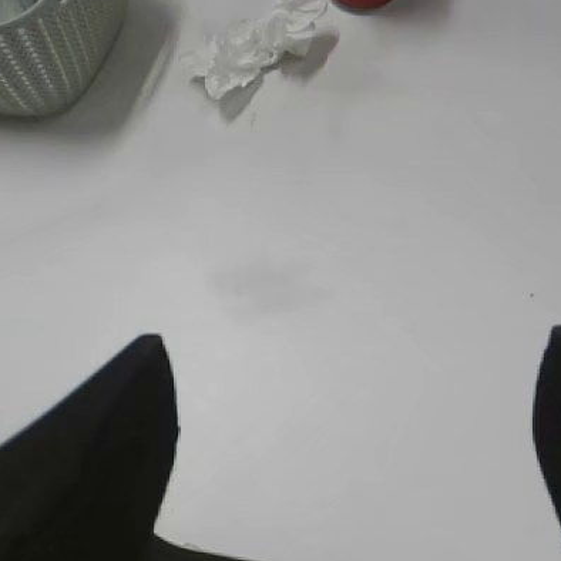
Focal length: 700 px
Robot self-check: advance 25 in in gripper direction; still short of the basket near (29, 66)?
Answer:
no
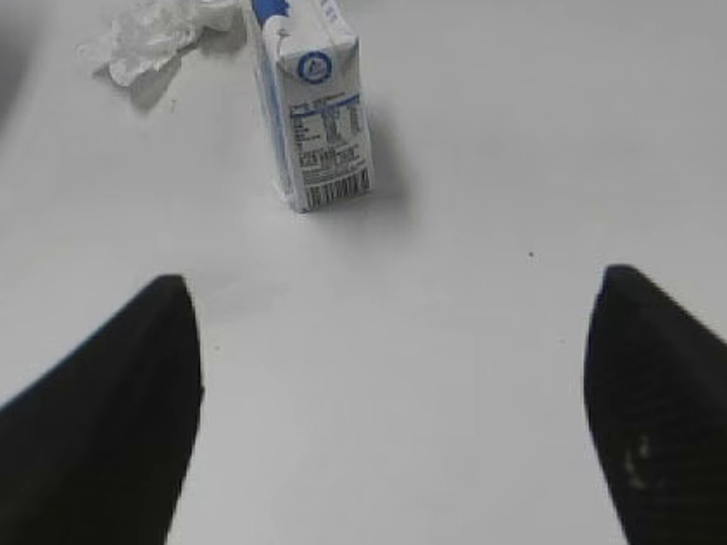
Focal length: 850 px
Robot self-check: advance 3.7 in in gripper direction; still short of the milk carton near (308, 50)?
Answer:
yes
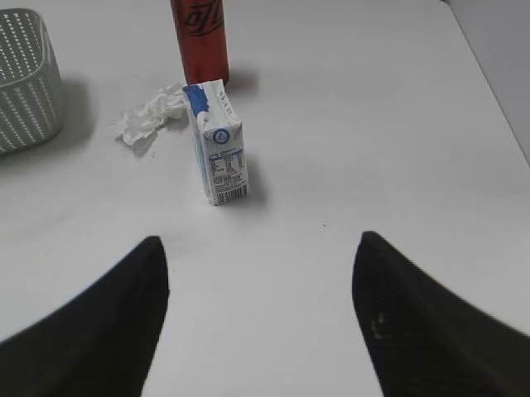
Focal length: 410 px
Robot self-check: advance 6 in in gripper direction; still short of the milk carton near (218, 131)?
Answer:
yes
